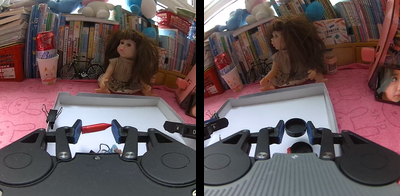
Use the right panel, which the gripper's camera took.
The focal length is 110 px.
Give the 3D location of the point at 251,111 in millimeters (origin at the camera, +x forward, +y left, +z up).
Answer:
(279, 137, -38)

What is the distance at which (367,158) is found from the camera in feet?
0.16

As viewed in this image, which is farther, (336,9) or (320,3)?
(336,9)

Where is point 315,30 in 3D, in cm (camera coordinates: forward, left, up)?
(26.2, -3.7, 18.1)

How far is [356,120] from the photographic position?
19.1cm

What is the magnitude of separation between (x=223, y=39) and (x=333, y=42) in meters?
0.47

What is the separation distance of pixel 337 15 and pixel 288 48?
0.27 metres

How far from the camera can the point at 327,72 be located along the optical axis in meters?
0.36

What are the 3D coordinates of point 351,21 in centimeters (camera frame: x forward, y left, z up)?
(31.4, -18.5, 28.0)

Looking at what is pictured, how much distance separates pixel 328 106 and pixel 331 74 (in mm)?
181

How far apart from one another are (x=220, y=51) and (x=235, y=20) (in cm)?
16.1

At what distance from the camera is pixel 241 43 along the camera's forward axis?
0.40 meters

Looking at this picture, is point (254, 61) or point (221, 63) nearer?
point (221, 63)

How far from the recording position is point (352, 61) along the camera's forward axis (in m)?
0.38

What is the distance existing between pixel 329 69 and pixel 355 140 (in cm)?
31.0

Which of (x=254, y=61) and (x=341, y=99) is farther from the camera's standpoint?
(x=254, y=61)

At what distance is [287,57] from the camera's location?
328mm

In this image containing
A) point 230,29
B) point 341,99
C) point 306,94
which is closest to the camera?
point 341,99

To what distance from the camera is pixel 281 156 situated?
56mm

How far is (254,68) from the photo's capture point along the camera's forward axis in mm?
444

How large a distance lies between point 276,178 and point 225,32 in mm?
591

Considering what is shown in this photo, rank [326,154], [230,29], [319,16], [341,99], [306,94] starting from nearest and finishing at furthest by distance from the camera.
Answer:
1. [326,154]
2. [341,99]
3. [306,94]
4. [319,16]
5. [230,29]

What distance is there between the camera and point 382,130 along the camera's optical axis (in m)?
0.16
